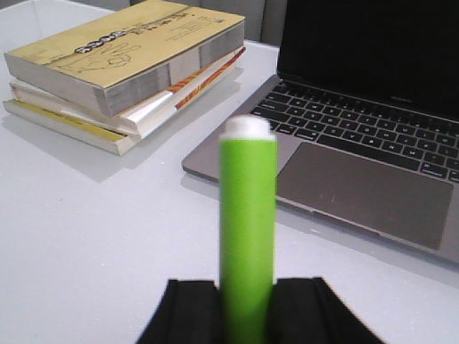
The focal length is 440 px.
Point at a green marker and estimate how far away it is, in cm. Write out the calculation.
Pixel: (248, 145)
Endpoints: (220, 266), (273, 266)
Size in pixels = 273 − 220 = 53 px
Actual size ≈ 1.3 cm
Distance = focal length × actual size / size in pixels = 440 × 1.3 / 53 = 10.8 cm
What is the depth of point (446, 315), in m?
0.288
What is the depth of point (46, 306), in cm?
28.7
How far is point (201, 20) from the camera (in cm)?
49.3
